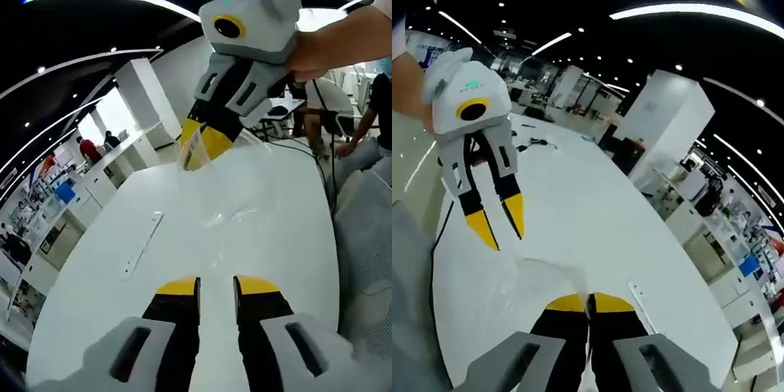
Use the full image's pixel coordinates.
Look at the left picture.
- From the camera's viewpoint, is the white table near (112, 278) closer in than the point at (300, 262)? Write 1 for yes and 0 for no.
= 0
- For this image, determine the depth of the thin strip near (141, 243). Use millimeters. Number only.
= 594
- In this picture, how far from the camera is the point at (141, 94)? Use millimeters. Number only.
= 3550
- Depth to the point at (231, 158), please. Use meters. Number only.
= 0.784
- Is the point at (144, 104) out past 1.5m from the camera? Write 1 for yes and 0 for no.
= 1
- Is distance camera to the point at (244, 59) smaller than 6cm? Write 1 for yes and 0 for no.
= 0
